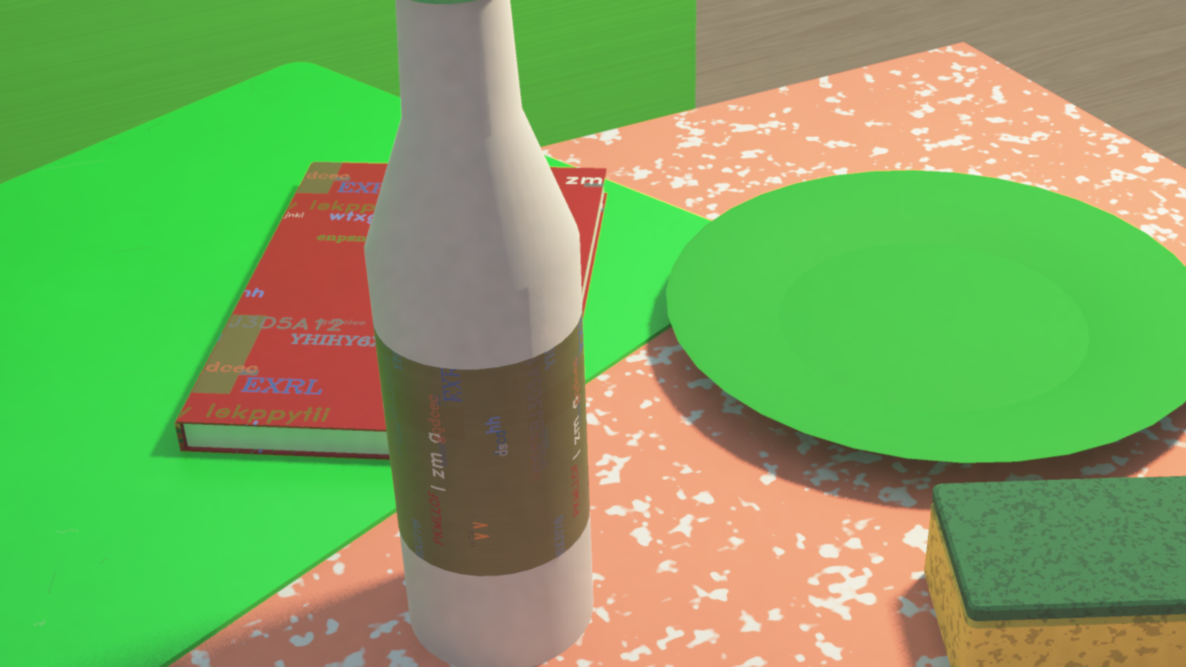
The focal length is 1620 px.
> Pixel column 1127, row 252 and pixel column 220, row 507: which one is nearer to the camera?
pixel column 220, row 507
> Who's farther from the camera here, pixel column 953, row 205 or pixel column 71, row 478?
pixel column 953, row 205
> Compute the depth of pixel column 195, row 251 in camera coordinates. Report lengths in m.
~0.720 meters
> Quick check: how far is the plate near column 935, row 316 from pixel column 1153, row 480 in m?
~0.154 meters
> I need to know if the plate near column 935, row 316 is closer than 1.5 meters to the camera.
yes
> Work out how far pixel column 1153, row 480 is from the camera's viewpoint. Report lengths in m.
~0.514 meters
